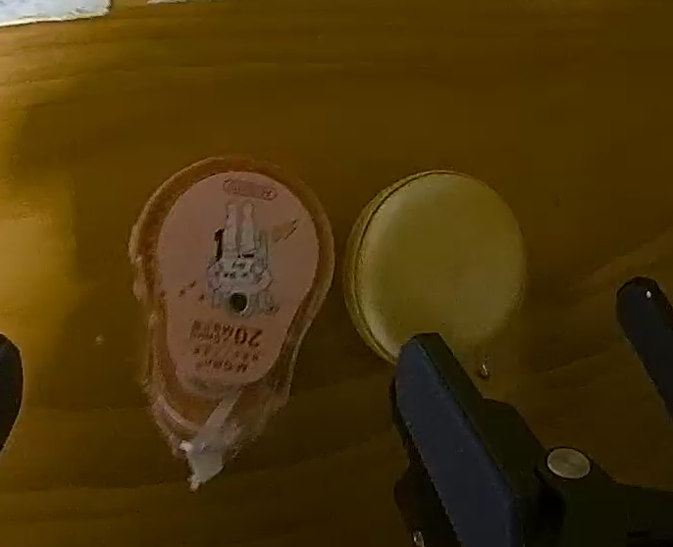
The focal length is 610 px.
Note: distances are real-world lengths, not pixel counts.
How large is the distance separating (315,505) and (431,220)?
0.275 feet

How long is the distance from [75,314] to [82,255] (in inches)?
0.59

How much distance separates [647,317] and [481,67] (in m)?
0.09

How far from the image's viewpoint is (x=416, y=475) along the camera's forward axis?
0.12 metres

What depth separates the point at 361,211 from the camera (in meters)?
0.16

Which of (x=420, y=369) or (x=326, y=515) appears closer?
(x=420, y=369)

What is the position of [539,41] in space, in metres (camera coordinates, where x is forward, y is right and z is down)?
(0.185, 0.071, -0.074)

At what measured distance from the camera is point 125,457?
14.4 centimetres

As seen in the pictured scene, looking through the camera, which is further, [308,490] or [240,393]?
[308,490]

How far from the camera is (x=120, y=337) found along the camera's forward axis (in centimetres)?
14.3

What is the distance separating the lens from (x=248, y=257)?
13.6 cm

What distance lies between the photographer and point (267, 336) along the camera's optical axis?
0.14 m

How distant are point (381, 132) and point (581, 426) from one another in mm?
122

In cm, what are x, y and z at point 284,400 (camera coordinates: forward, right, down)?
(14.3, -1.2, 3.1)

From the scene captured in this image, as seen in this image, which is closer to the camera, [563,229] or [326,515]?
[326,515]

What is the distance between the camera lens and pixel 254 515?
15.6cm

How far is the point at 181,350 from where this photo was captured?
0.434 feet

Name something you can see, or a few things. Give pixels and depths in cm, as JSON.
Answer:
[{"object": "round cream zip case", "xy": [439, 265], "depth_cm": 15.5}, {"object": "pink teardrop-shaped correction tape dispenser", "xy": [232, 304], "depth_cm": 13.5}]
